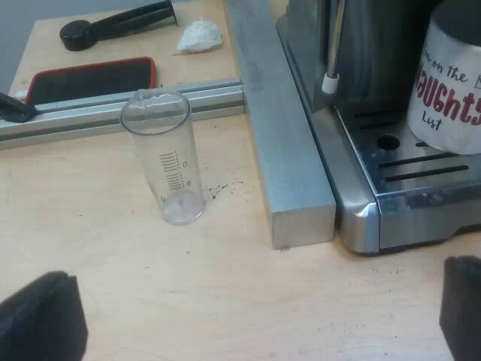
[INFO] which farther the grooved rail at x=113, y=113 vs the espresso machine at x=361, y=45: grooved rail
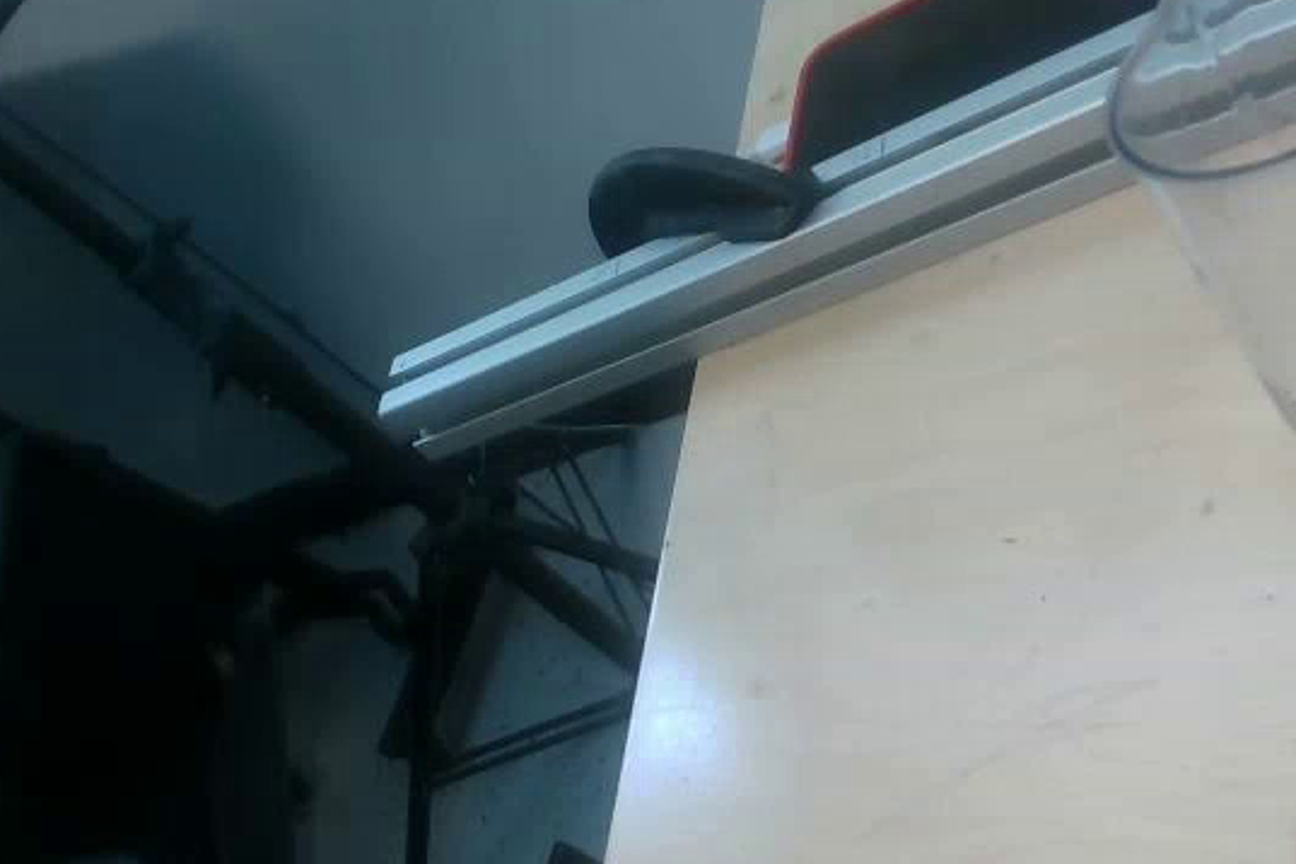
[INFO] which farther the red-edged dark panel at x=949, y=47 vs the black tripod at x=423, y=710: black tripod
